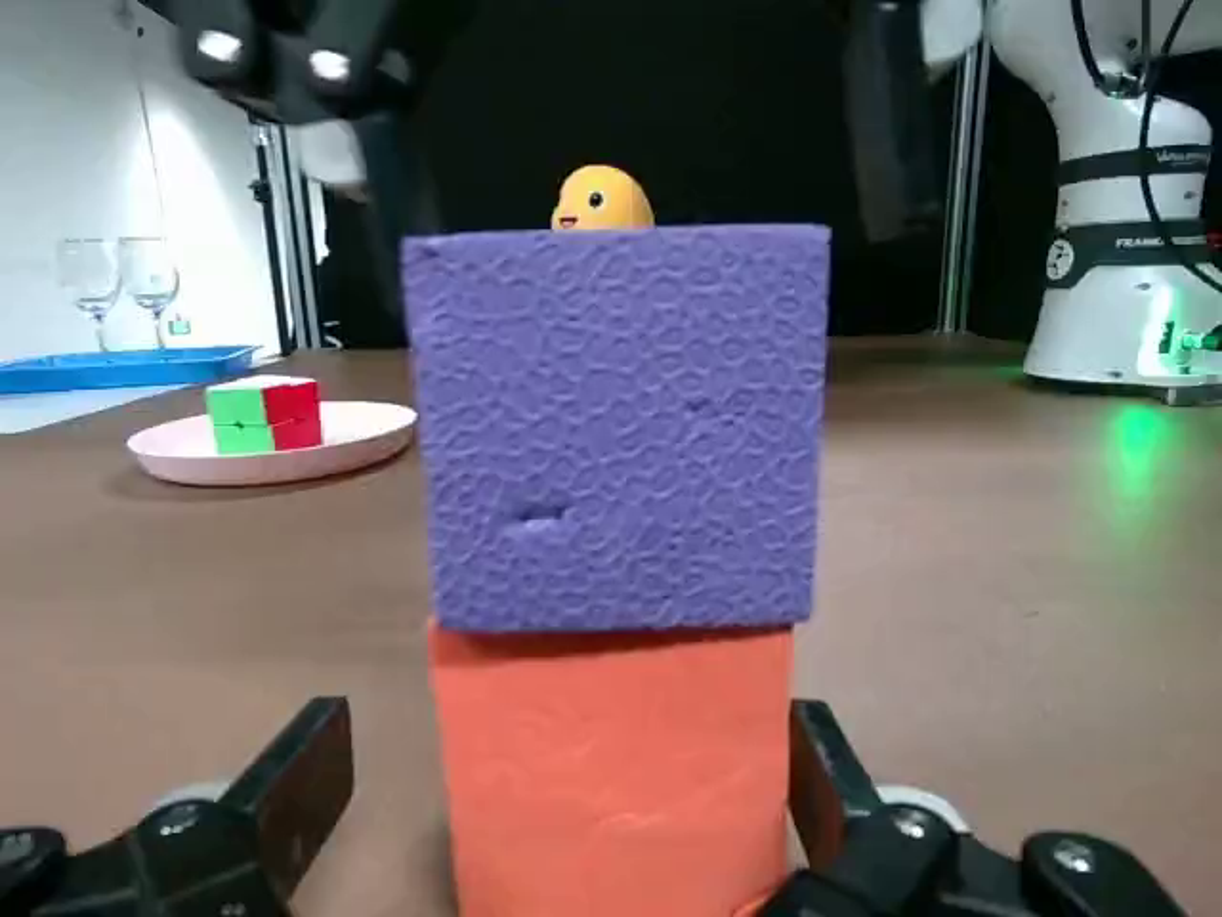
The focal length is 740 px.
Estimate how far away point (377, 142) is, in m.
0.213
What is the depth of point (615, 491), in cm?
11.1
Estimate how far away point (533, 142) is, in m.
1.254
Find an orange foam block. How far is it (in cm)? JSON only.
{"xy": [611, 767], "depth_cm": 12.5}
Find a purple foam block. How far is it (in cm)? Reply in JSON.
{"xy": [621, 430], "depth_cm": 10.9}
